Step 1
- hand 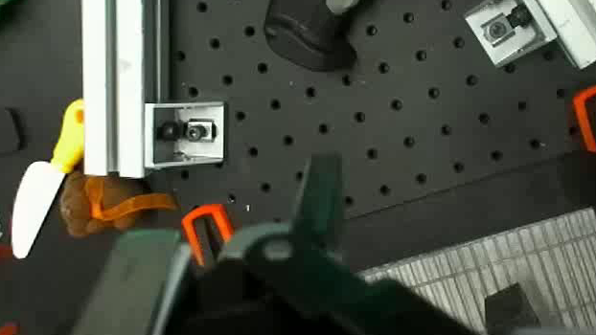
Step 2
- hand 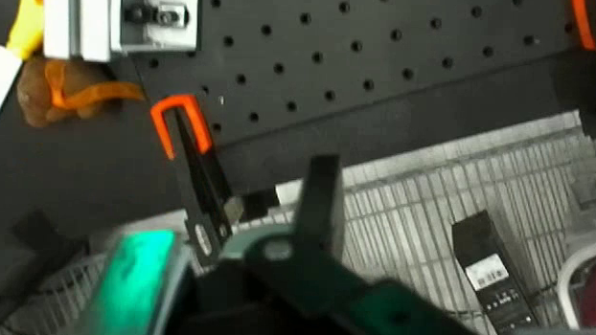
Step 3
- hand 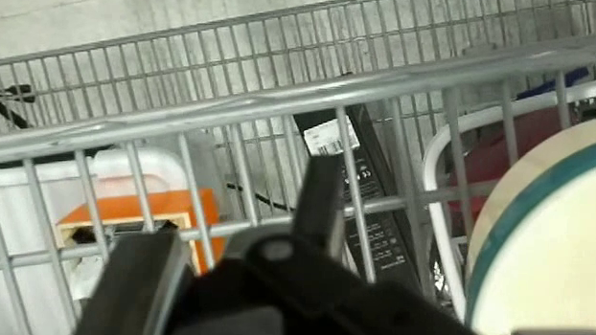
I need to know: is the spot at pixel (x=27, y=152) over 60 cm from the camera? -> No
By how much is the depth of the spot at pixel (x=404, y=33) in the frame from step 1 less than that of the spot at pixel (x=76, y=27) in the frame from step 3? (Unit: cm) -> 58.7 cm
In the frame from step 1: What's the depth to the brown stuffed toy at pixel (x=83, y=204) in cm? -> About 51.0 cm
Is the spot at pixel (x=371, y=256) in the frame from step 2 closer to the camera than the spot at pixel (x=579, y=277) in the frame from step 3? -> No
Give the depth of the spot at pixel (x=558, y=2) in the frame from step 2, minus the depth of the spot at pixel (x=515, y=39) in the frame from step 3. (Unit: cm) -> -47.0 cm
